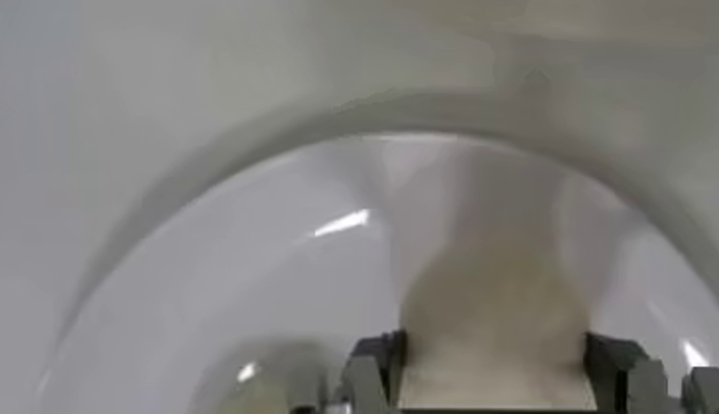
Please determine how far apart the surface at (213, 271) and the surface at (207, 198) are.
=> That's roughly 3.3 cm.
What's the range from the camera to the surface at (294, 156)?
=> About 28.5 cm.
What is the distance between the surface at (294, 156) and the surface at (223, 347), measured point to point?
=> Looks like 9.3 cm.
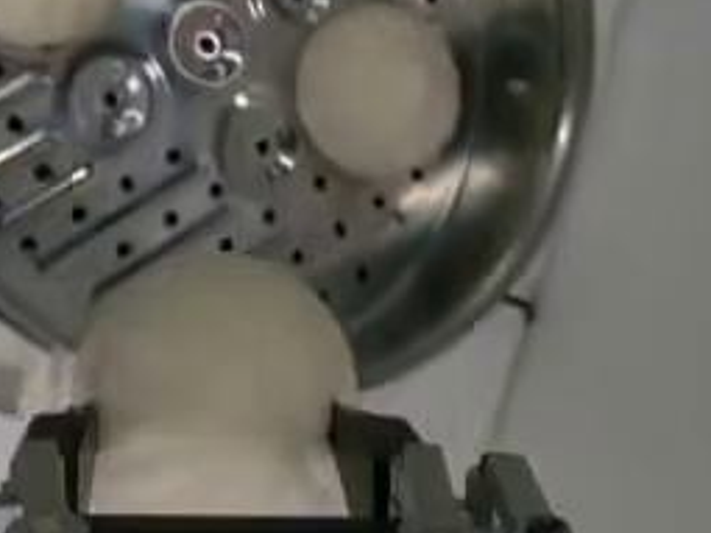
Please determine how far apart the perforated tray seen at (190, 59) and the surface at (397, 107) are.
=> That's roughly 9.2 cm.
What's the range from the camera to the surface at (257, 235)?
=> About 41.4 cm.
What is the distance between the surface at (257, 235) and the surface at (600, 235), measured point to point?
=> Looks like 29.5 cm.
